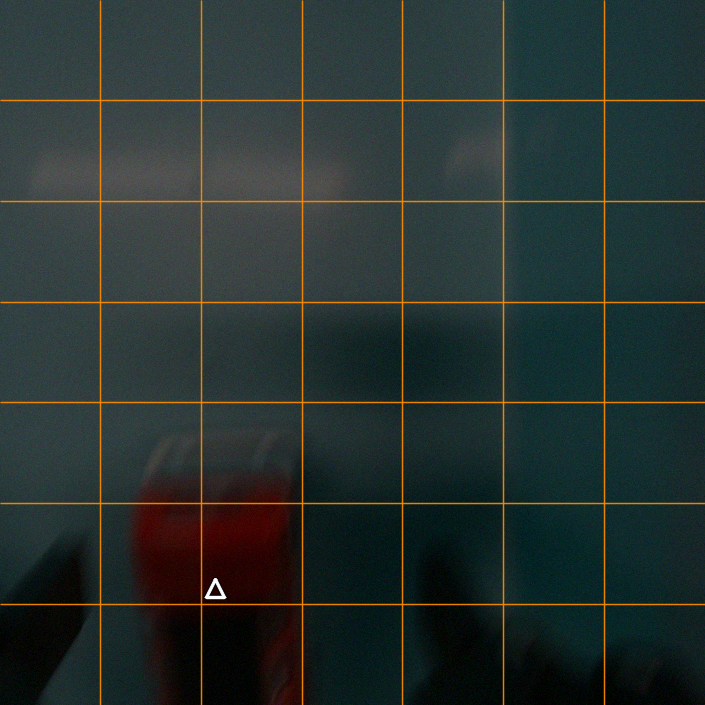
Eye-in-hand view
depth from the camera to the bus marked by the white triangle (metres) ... 0.151
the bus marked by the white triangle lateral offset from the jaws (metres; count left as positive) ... +0.011
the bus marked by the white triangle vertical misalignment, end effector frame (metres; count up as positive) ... -0.001
